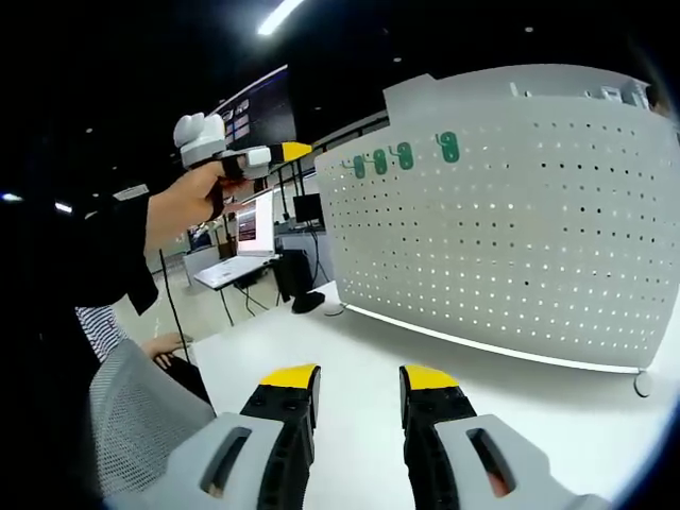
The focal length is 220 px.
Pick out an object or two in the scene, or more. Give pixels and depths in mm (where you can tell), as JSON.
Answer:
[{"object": "white desk", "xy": [351, 345], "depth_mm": 400}, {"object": "dark sleeve", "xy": [85, 266]}]

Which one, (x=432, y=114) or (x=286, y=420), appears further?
(x=432, y=114)

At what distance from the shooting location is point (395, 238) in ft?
1.263

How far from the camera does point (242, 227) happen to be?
34.66 inches

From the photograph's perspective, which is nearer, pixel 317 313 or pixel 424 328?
pixel 424 328

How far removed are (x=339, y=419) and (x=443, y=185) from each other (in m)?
0.350

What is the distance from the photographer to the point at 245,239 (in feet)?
2.835

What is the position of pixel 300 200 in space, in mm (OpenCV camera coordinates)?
(-703, -798, 2819)

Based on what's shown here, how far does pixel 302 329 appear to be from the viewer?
1.584 feet

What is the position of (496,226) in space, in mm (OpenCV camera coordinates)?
(189, -45, 252)

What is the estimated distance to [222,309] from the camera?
8.569ft

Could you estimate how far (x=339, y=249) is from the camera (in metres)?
0.508

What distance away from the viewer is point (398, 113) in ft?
8.440

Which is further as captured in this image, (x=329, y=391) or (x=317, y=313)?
(x=317, y=313)

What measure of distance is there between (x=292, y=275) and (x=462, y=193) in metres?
2.619

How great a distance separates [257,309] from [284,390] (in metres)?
2.809

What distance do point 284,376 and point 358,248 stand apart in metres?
0.380

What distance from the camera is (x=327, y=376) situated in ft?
1.071
